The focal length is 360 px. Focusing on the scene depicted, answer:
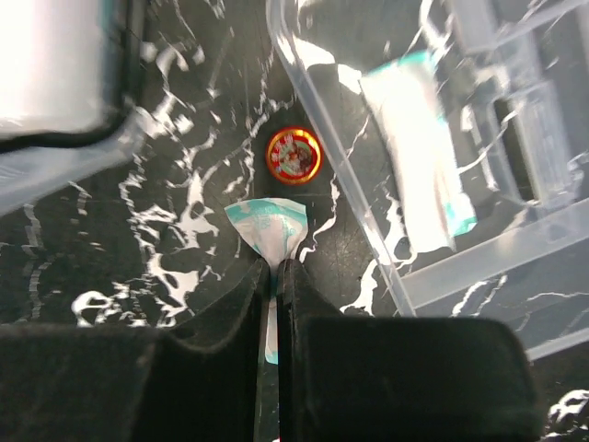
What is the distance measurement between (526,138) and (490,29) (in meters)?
0.05

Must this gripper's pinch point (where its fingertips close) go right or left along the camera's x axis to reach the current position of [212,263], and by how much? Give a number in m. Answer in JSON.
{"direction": "left", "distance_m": 0.035}

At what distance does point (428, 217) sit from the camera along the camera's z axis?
171mm

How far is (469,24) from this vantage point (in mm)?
151

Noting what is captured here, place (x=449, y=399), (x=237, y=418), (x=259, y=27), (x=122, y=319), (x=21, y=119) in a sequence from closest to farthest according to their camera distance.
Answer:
(x=449, y=399) → (x=237, y=418) → (x=21, y=119) → (x=259, y=27) → (x=122, y=319)

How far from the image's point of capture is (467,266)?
0.618 ft

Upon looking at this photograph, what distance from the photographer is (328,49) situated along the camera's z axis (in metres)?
0.15

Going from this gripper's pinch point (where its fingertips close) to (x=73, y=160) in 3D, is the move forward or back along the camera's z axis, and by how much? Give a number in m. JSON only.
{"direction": "back", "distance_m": 0.023}

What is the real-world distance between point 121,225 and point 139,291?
0.125ft

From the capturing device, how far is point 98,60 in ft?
0.50

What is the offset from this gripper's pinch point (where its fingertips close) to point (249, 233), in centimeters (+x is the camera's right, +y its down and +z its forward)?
(-1.4, -1.2, 3.0)

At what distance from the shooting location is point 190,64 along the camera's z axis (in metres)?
0.16

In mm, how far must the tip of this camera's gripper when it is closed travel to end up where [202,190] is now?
57

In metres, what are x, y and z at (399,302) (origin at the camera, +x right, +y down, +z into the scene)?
(0.056, 0.042, 0.195)

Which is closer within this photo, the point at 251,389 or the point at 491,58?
the point at 251,389

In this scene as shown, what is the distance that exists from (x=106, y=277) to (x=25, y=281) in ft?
0.15

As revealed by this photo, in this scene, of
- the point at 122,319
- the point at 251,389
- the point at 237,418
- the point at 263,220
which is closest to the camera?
the point at 237,418

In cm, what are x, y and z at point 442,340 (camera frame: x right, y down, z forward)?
(1.3, 1.1, 3.3)

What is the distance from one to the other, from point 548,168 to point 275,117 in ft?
0.43

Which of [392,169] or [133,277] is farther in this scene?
[133,277]

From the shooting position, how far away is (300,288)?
0.10 m

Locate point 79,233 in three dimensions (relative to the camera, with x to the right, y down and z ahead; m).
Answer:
(-0.111, 0.005, 0.184)

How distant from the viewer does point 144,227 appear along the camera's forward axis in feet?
0.60

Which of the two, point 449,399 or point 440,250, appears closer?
point 449,399

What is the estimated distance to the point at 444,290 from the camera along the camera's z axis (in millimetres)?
193

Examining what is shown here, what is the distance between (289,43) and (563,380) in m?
0.16

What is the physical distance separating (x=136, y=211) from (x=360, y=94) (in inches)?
4.77
